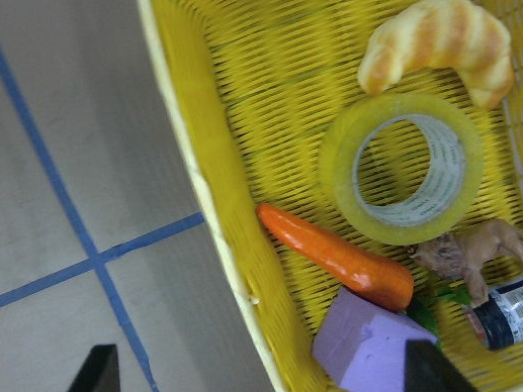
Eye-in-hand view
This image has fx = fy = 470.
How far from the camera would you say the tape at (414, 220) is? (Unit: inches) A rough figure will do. about 14 in
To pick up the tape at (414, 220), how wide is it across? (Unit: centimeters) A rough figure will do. about 12 cm
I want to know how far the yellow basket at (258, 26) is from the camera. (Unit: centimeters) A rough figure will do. about 36 cm
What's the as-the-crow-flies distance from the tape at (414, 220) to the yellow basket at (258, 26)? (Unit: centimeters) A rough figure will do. about 19 cm
